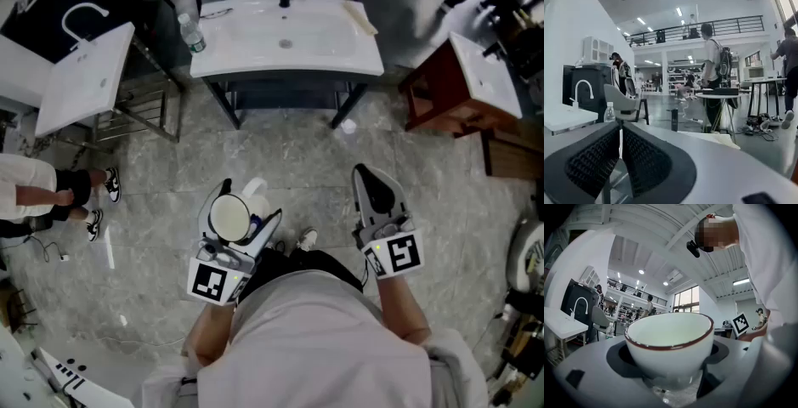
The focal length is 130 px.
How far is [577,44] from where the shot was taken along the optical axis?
204.6 cm

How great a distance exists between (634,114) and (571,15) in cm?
252.5

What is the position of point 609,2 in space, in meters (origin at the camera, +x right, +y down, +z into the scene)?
(-2.919, -5.119, 4.677)

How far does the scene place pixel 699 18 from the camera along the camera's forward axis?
582.0cm

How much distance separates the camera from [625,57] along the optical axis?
3.983m

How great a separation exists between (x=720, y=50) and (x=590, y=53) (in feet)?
8.432

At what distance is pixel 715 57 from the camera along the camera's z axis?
1.788m

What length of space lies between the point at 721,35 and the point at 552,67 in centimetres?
639.5

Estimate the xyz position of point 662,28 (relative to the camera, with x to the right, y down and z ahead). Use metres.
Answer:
(-0.273, -3.882, 6.283)

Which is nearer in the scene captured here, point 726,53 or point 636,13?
point 726,53

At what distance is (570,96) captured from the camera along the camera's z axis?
1.426m

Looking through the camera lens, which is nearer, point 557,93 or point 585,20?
point 557,93

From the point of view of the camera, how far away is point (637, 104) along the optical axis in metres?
1.279

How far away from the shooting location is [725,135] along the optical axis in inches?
33.95

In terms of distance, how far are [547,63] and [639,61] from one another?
18.759 ft

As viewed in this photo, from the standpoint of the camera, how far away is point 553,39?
99.3 cm

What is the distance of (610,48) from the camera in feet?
9.666

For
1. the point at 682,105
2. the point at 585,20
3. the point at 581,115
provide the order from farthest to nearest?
the point at 682,105 > the point at 585,20 > the point at 581,115

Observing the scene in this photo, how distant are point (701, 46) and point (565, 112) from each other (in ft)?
19.796

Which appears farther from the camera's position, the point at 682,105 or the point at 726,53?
the point at 682,105

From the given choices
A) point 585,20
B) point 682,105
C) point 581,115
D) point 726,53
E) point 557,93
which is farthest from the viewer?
point 682,105

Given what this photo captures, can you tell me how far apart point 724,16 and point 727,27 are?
2.327ft

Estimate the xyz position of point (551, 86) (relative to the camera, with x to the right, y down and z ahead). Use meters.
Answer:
(-1.410, -0.085, 1.098)
